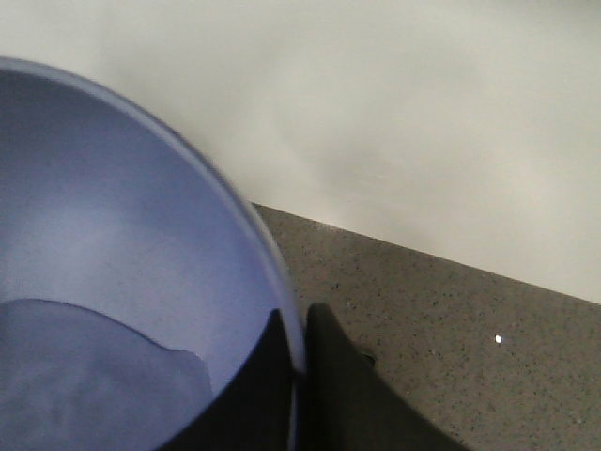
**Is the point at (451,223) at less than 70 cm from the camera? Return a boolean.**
true

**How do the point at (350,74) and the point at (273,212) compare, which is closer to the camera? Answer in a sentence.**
Between the point at (350,74) and the point at (273,212), the one closer to the camera is the point at (350,74).

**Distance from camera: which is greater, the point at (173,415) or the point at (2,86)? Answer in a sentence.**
Depth comparison of the point at (173,415) and the point at (2,86): the farther is the point at (173,415).

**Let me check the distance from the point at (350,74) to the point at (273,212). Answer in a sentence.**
Between the point at (350,74) and the point at (273,212), the distance is 17.2 cm.

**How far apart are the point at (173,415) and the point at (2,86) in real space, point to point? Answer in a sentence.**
The 3D distance between the point at (173,415) and the point at (2,86) comes to 10.3 cm.

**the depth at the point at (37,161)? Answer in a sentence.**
The depth of the point at (37,161) is 13.3 cm.

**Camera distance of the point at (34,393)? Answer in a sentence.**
In this image, the depth of the point at (34,393) is roughly 14.5 cm.

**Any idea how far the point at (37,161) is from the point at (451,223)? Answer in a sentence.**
distance from the point at (37,161) to the point at (451,223) is roughly 32.2 cm

